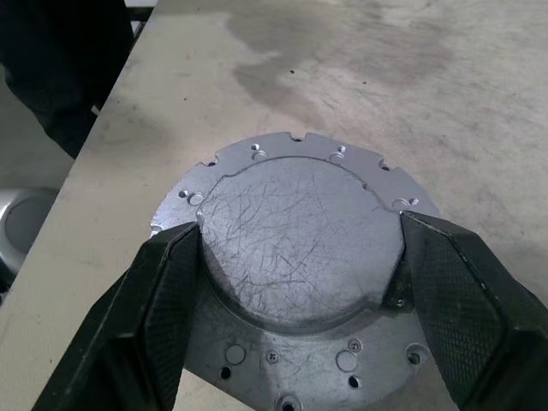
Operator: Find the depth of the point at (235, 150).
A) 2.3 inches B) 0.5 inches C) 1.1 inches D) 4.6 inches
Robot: D)
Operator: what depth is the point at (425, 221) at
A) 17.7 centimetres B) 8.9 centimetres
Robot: B)
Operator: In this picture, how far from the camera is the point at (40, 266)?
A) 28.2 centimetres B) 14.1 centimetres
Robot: B)
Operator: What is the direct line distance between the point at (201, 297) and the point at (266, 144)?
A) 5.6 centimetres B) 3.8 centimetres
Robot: A)
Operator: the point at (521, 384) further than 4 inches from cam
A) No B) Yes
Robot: A)
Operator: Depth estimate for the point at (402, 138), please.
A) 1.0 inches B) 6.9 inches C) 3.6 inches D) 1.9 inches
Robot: B)
